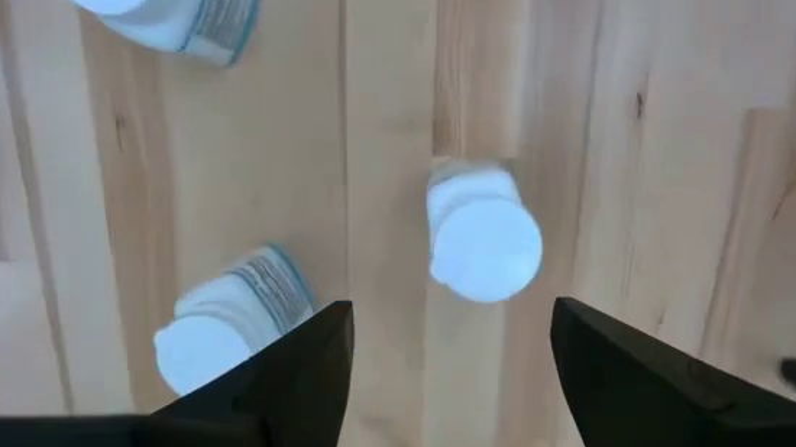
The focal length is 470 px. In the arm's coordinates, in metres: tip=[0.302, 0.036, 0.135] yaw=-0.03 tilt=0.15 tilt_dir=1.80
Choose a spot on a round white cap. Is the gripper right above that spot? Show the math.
Round white cap: at (482, 243)
Spot straight below the gripper: (445, 257)
Error right in the image ≈ 0.013 m
Error up in the image ≈ 0.005 m
Image right, in the arm's axes = (cos(yaw), sin(yaw)) = (cos(-0.03), sin(-0.03)) = (1.000, -0.030)
Image up, in the arm's axes = (-sin(yaw), cos(yaw)) = (0.030, 1.000)
Move = error right × image right + error up × image up = 0.013 × (1.000, -0.030) + 0.005 × (0.030, 1.000) = (0.013, 0.005) m
Goal = tip + move = (0.302, 0.036) + (0.013, 0.005) = (0.315, 0.041) m
Distance to move = √(0.013² + 0.005²) = 0.014 m
Lined up (within 0.02 m)? 0.014 < 0.02, so yes
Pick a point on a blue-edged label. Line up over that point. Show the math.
Blue-edged label: at (277, 287)
Spot straight below the gripper: (445, 257)
Error right in the image ≈ -0.078 m
Error up in the image ≈ -0.028 m
Image right, in the arm's axes = (cos(yaw), sin(yaw)) = (cos(-0.03), sin(-0.03)) = (1.000, -0.030)
Image up, in the arm's axes = (-sin(yaw), cos(yaw)) = (0.030, 1.000)
Move = error right × image right + error up × image up = -0.078 × (1.000, -0.030) + (-0.028) × (0.030, 1.000) = (-0.079, -0.026) m
Goal = tip + move = (0.302, 0.036) + (-0.079, -0.026) = (0.223, 0.010) m
Distance to move = √((-0.079)² + (-0.026)²) = 0.083 m
Lined up already (within 0.02 m)? 0.083 ≥ 0.02, so no
